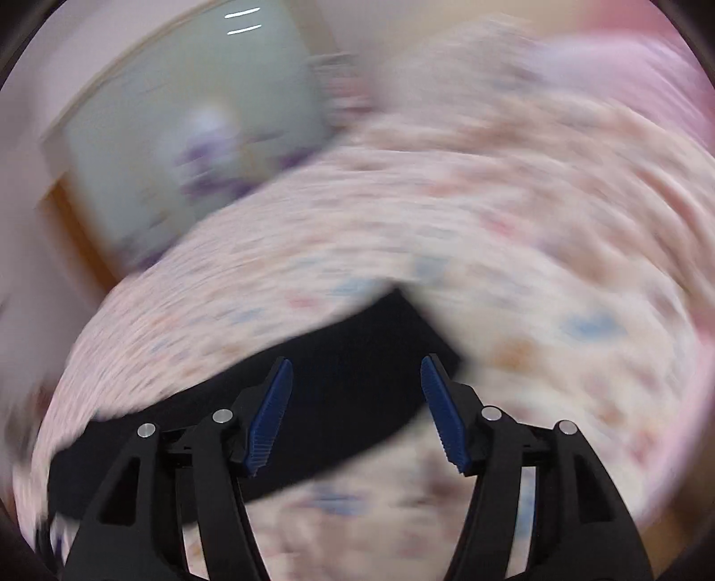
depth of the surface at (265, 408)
Depth: 8.2 cm.

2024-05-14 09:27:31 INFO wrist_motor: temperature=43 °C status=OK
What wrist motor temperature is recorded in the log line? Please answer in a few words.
43 °C

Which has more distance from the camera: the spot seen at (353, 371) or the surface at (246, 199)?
The surface at (246, 199) is deeper.

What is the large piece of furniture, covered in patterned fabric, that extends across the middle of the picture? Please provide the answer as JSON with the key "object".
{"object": "bed"}

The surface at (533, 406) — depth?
It's roughly 15.5 cm from the lens.

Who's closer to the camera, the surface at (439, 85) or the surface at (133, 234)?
It looks like the surface at (439, 85) is nearer.

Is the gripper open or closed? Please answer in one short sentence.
The gripper is open.

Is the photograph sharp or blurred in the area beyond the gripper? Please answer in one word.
Blurred

